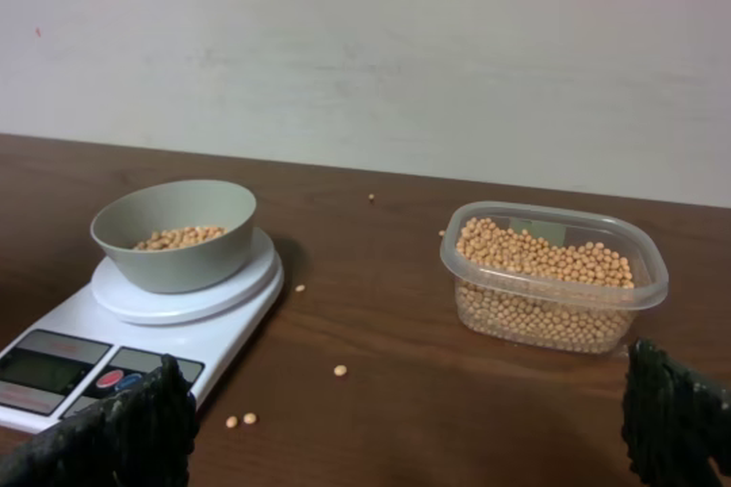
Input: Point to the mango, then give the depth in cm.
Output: can't see any mango
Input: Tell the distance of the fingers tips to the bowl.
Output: 34.4 centimetres
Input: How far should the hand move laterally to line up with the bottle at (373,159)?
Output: no bottle in this image
